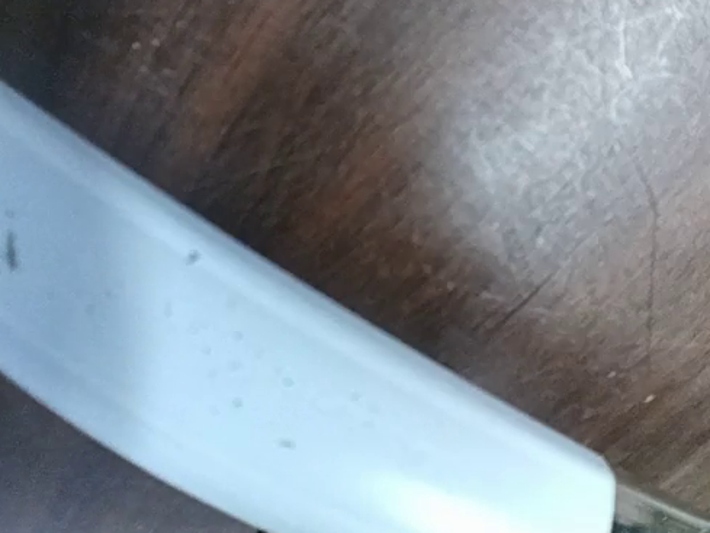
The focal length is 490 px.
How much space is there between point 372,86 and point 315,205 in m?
0.02

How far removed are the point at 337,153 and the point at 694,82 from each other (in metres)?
0.06

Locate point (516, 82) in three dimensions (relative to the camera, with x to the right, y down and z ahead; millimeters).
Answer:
(21, -25, 60)

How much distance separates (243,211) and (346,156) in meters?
0.02

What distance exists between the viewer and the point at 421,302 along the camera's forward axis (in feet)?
0.25

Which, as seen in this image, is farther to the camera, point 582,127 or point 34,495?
point 34,495

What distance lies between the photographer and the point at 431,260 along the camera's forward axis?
0.241ft

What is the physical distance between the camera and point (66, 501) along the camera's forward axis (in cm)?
10.9

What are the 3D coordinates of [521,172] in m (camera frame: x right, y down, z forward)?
(0.024, -0.014, 0.066)

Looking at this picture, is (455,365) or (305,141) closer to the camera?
(305,141)

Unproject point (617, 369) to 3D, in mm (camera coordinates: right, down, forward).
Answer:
(54, 21, 89)

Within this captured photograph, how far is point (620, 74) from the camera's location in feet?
0.19

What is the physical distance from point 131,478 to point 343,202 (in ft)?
0.28

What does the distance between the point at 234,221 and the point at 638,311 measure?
0.07 m

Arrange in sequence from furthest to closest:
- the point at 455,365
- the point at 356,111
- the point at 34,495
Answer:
the point at 34,495, the point at 455,365, the point at 356,111

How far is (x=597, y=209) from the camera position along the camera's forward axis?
0.07 m

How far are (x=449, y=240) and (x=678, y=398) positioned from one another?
3.01 inches

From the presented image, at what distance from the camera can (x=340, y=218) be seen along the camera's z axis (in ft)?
0.23

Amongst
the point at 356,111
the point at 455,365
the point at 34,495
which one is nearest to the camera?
the point at 356,111

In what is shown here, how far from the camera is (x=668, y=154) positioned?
0.07m

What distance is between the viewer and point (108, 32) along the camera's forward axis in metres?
0.05

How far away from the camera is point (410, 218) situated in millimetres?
70
